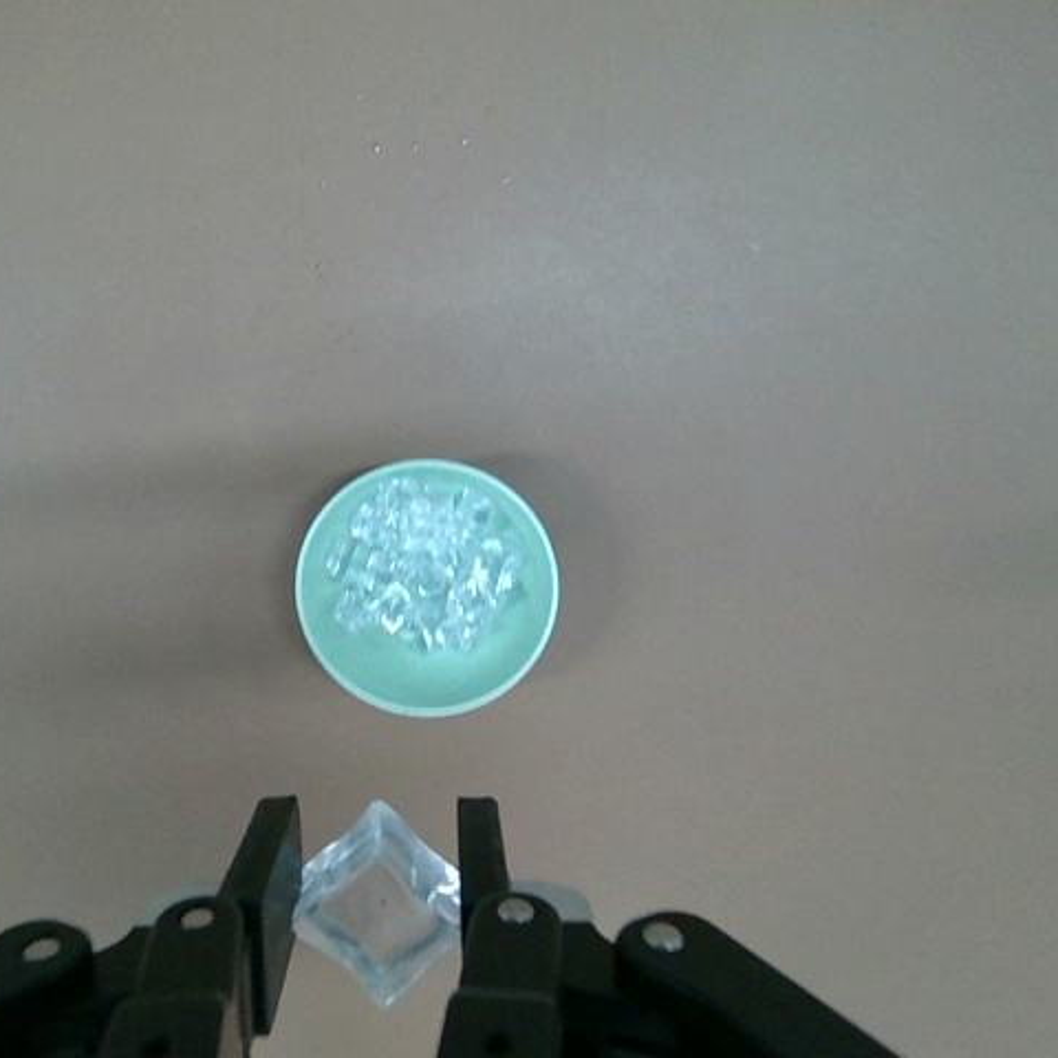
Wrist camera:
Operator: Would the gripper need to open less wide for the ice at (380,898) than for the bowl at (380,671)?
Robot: yes
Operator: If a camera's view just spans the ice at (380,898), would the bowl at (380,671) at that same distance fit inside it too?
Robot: no
